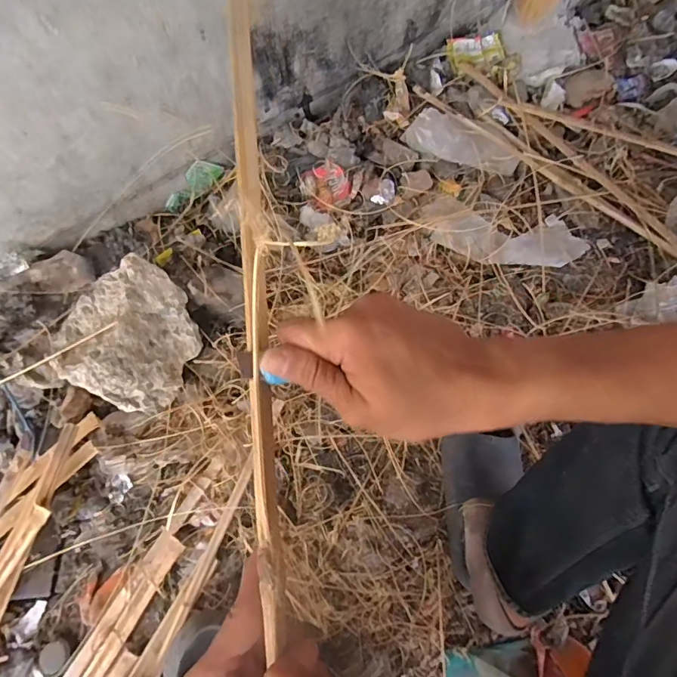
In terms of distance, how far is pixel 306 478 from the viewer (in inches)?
29.43

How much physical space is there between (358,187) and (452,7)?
1.313ft

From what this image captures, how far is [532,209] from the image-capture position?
2.960 ft

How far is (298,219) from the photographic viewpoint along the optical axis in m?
0.921

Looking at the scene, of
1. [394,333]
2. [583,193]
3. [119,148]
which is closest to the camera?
[394,333]

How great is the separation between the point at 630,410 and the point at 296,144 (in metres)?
0.802

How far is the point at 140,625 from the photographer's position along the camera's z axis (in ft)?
2.203

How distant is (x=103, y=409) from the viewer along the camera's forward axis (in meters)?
0.786

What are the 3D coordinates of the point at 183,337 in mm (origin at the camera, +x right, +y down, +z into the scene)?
(-255, -2, 786)

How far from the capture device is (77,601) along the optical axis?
27.38 inches

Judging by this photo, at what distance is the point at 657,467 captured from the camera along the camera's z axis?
378mm

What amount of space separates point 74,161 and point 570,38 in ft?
3.298

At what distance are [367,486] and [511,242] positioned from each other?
0.493 metres

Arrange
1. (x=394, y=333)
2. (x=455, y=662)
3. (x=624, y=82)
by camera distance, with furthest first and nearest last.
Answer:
1. (x=624, y=82)
2. (x=455, y=662)
3. (x=394, y=333)

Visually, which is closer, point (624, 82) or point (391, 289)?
point (391, 289)

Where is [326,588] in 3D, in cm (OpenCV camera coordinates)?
(-1.8, 35.6, 68.1)

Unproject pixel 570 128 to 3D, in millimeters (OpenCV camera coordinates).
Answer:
(464, -421, 955)

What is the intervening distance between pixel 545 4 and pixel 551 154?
319 millimetres

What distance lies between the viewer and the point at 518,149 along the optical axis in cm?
90.9

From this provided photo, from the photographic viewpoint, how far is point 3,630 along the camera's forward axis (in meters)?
0.675

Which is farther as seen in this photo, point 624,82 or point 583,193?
point 624,82

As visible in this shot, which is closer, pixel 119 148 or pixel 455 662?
pixel 455 662

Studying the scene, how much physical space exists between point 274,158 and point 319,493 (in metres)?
0.601
